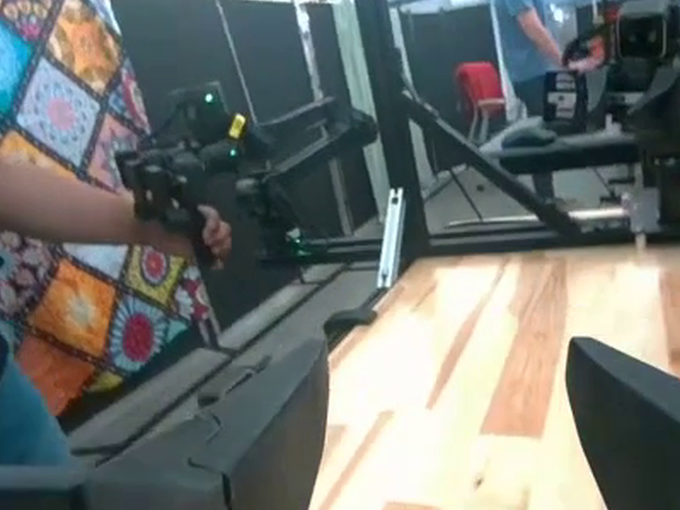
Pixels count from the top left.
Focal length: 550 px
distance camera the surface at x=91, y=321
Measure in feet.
7.3
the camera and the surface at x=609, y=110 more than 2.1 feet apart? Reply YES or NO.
NO
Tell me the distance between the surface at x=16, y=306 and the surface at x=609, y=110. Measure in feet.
6.6
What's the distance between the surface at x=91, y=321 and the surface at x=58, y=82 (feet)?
2.9
